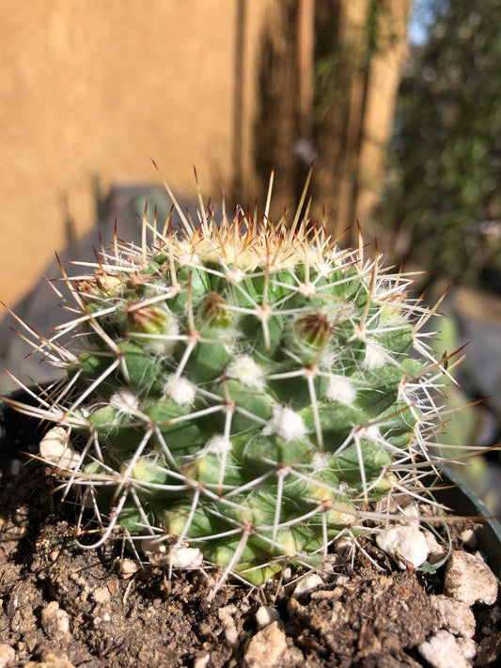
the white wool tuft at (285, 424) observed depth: 11.8cm
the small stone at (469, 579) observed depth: 13.4cm
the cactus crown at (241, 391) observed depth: 11.7cm
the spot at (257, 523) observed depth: 12.4cm
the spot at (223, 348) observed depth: 11.9cm
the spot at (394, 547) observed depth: 14.0cm
